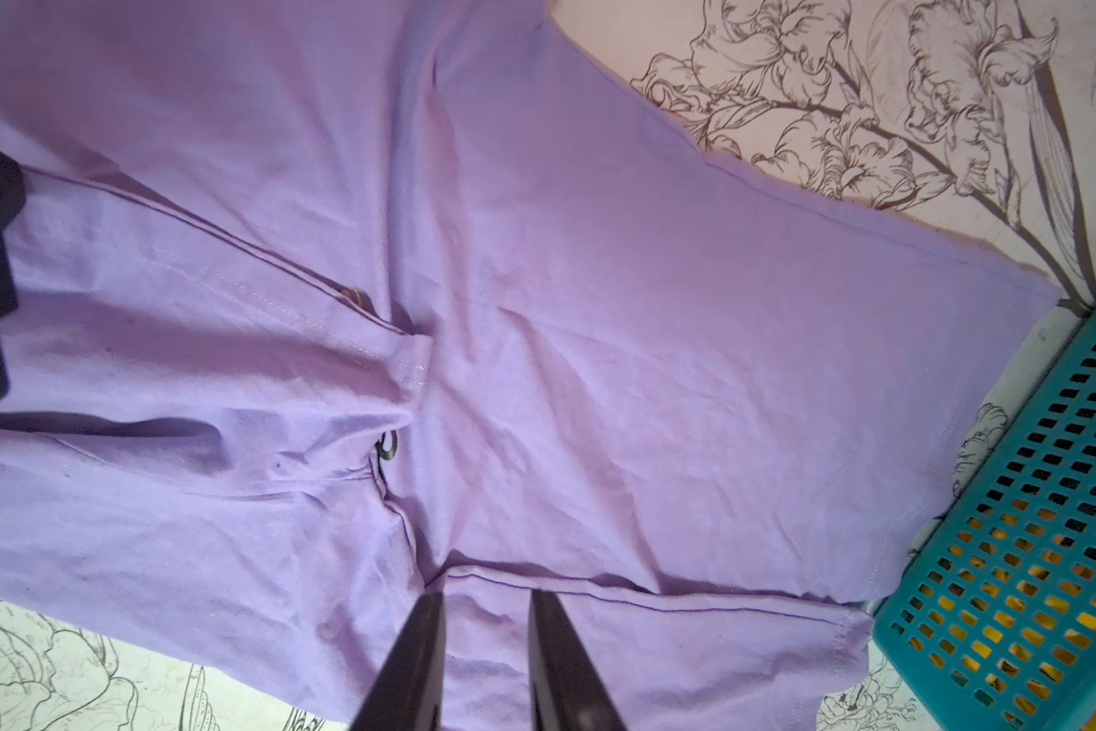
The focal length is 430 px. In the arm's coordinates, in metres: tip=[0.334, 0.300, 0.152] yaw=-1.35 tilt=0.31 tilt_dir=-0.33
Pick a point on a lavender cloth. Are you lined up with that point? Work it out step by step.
Lavender cloth: at (707, 375)
Going straight down, the gripper lands at: (448, 421)
Offset right in the picture ≈ 0.152 m
Offset up in the picture ≈ 0.019 m
Picture right, in the arm's axes = (cos(yaw), sin(yaw)) = (cos(-1.35), sin(-1.35)) = (0.219, -0.976)
Picture up, in the arm's axes = (-sin(yaw), cos(yaw)) = (0.976, 0.219)
Move = offset right × picture right + offset up × picture up = 0.152 × (0.219, -0.976) + 0.019 × (0.976, 0.219) = (0.052, -0.144) m
New position = tip + move = (0.334, 0.300) + (0.052, -0.144) = (0.386, 0.156) m
Length of the move = √(0.052² + (-0.144)²) = 0.153 m
Lined up (within 0.02 m)? 0.153 ≥ 0.02, so no
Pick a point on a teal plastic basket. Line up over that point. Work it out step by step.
Teal plastic basket: at (991, 633)
Going straight down, the gripper lands at: (448, 421)
Offset right in the picture ≈ 0.320 m
Offset up in the picture ≈ -0.123 m
Picture right, in the arm's axes = (cos(yaw), sin(yaw)) = (cos(-1.35), sin(-1.35)) = (0.219, -0.976)
Picture up, in the arm's axes = (-sin(yaw), cos(yaw)) = (0.976, 0.219)
Move = offset right × picture right + offset up × picture up = 0.320 × (0.219, -0.976) + (-0.123) × (0.976, 0.219) = (-0.050, -0.339) m
New position = tip + move = (0.334, 0.300) + (-0.050, -0.339) = (0.284, -0.039) m
Length of the move = √((-0.050)² + (-0.339)²) = 0.343 m
Already lined up (within 0.02 m)? 0.343 ≥ 0.02, so no
